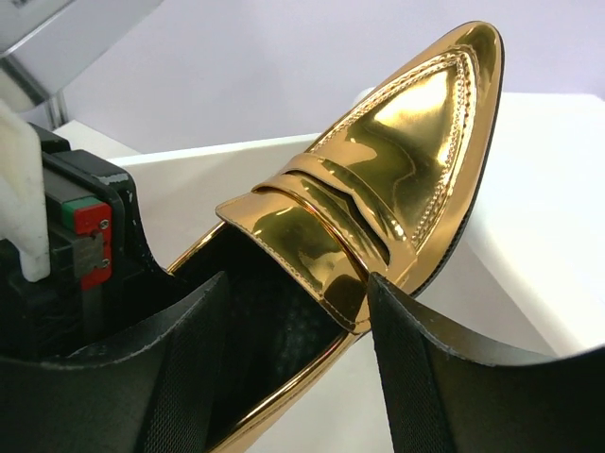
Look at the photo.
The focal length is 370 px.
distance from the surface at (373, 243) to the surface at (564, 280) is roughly 13.4 cm
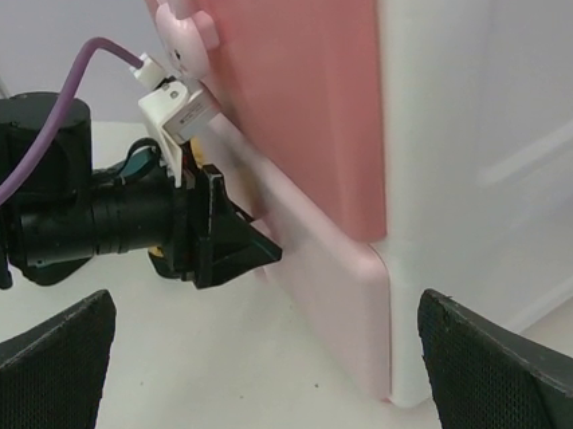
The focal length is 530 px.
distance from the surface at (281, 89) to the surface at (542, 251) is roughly 24.7 cm
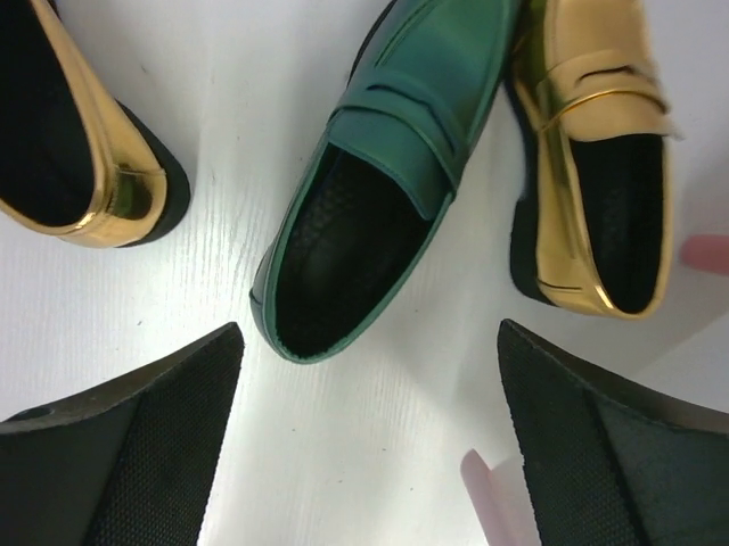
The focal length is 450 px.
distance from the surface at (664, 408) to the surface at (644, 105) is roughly 24.0 cm
